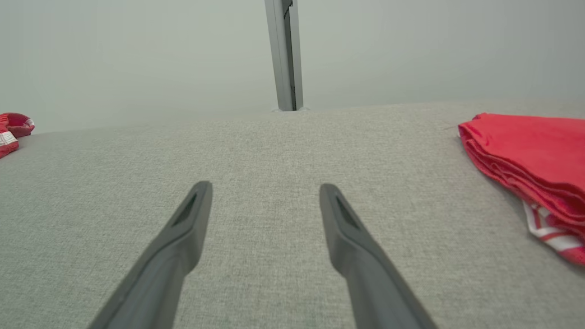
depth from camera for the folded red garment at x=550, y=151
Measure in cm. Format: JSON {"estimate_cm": 22.4}
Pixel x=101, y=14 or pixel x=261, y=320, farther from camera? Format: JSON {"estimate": "pixel x=101, y=14"}
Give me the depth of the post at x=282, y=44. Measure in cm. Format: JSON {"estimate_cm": 63.2}
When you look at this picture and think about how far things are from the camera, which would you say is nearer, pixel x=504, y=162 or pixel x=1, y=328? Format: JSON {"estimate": "pixel x=1, y=328"}
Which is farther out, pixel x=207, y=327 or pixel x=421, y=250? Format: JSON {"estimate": "pixel x=421, y=250"}
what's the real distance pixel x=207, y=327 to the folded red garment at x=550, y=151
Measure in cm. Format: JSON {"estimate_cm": 28.1}
